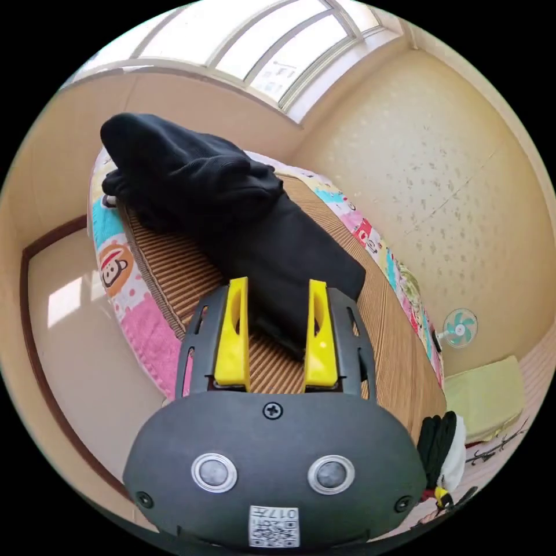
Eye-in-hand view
[request] From this vantage point, how far off is the surface at (x=188, y=310)?
A: 204 mm
B: 391 mm
C: 750 mm
[reply] A
[request] How far back from the lens is the surface at (x=308, y=201)?
A: 1037 mm
B: 726 mm
[reply] B
[request] How far off is the surface at (x=328, y=173) from whoever took this picture?
A: 161 mm
B: 1469 mm
C: 336 mm
D: 703 mm
[reply] B
[request] Is the surface at (x=388, y=349) at a shallower depth than the surface at (x=296, y=156)?
A: No
B: Yes
[reply] B
[request] The surface at (x=323, y=187) is how far from the camera?
A: 1141 mm
B: 1669 mm
[reply] A
[request] For this image, determine the depth of the surface at (x=420, y=319).
A: 1078 mm
B: 1767 mm
C: 2898 mm
[reply] A
